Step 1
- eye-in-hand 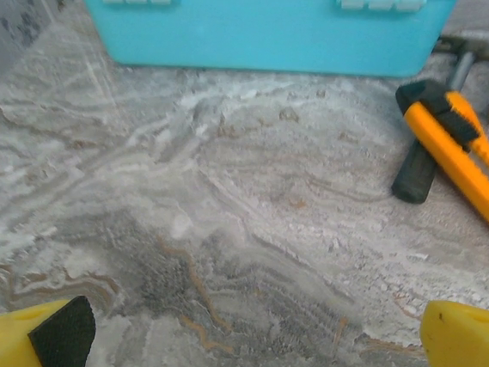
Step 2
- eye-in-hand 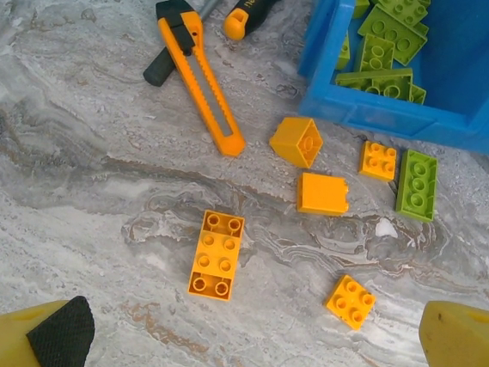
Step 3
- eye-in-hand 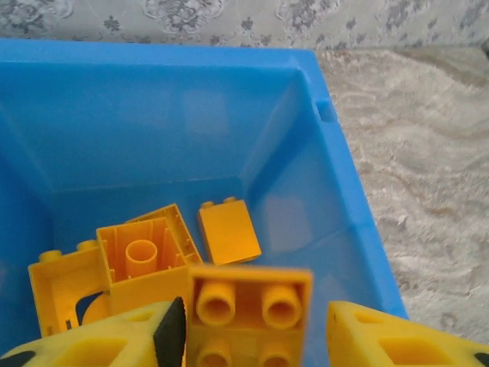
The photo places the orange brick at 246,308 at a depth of 0.095 m.
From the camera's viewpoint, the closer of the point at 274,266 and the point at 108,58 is the point at 108,58.
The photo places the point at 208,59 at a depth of 0.146 m.
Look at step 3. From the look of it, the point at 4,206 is 0.137 m from the camera.
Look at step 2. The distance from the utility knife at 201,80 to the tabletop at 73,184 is 0.140 m.
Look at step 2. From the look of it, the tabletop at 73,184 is 0.270 m from the camera.
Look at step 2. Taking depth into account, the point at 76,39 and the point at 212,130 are 0.155 m apart.
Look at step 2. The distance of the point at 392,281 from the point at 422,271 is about 0.032 m.
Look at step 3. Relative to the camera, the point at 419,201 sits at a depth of 0.289 m.
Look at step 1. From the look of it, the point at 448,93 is 0.198 m from the camera.
